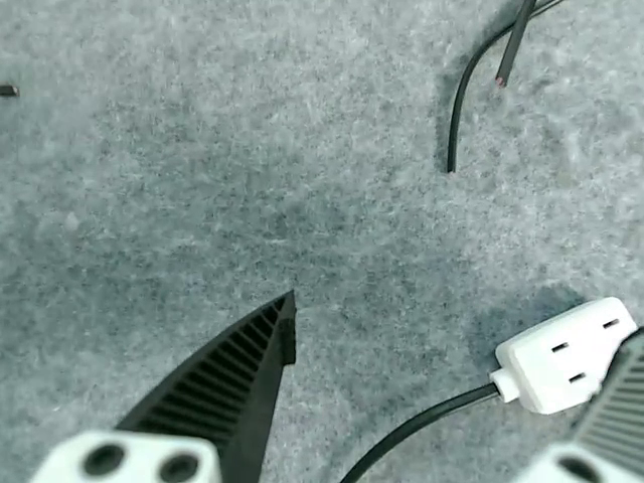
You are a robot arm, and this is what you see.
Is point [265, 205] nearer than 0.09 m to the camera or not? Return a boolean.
false
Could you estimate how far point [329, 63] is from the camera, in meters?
about 0.199 m
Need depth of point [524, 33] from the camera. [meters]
about 0.198 m
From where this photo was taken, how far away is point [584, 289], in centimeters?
about 18.8 cm
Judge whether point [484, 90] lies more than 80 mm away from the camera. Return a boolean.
true
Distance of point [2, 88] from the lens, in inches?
about 7.9 in
